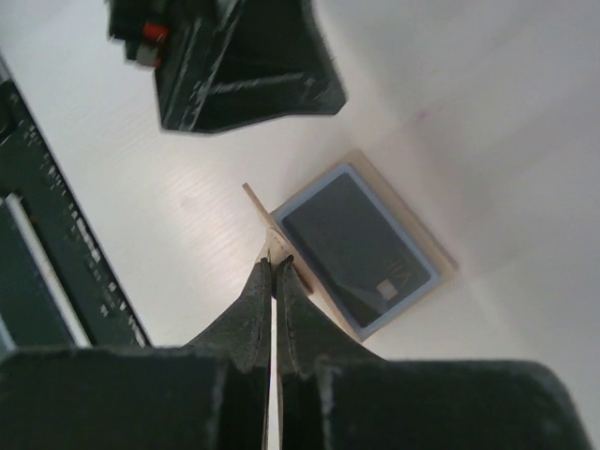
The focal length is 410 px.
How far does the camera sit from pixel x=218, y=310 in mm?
299mm
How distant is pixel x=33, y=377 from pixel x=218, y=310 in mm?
277mm
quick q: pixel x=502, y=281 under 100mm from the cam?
No
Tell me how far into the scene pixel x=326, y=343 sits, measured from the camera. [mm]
79mm
